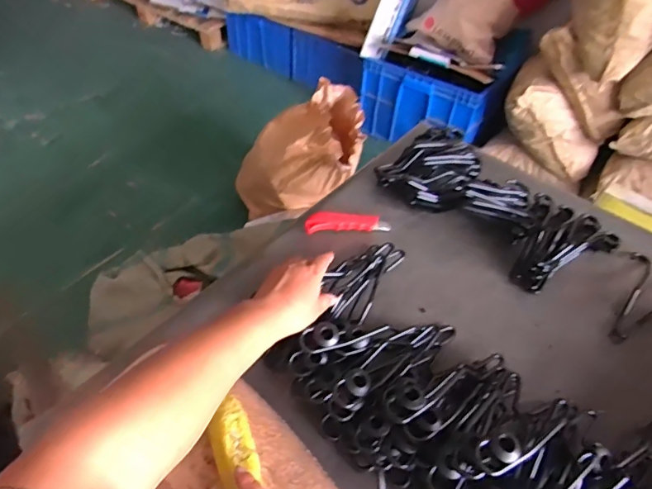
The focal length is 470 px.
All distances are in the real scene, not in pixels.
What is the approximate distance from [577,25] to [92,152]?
1.986 metres

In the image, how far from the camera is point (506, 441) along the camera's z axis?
468mm

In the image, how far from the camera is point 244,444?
1.717 ft

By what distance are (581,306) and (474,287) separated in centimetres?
16.7

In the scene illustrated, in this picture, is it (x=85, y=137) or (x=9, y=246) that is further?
(x=85, y=137)

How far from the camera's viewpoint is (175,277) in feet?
4.180

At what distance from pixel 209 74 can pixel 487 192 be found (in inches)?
81.65

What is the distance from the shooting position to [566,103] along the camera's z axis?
66.14 inches

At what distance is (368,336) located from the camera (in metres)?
0.616

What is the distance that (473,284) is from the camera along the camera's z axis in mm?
772

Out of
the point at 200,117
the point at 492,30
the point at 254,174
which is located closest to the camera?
the point at 254,174

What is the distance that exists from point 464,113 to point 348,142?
0.641 metres

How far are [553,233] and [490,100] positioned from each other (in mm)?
1433

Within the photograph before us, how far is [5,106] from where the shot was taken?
2.297 meters

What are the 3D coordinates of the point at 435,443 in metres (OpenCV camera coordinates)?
(0.125, 0.226, 0.532)

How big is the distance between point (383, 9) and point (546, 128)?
79.4 centimetres

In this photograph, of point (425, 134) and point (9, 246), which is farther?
point (9, 246)

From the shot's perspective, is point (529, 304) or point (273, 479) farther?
point (529, 304)

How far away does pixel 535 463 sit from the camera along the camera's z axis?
48.5cm

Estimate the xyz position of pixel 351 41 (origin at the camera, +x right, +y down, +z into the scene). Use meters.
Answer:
(0.124, -0.979, 2.263)

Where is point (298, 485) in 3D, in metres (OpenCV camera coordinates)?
(-0.032, 0.280, 0.544)

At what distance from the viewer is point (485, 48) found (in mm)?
1925

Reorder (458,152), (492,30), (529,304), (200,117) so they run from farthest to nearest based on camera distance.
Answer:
(200,117) > (492,30) > (458,152) > (529,304)
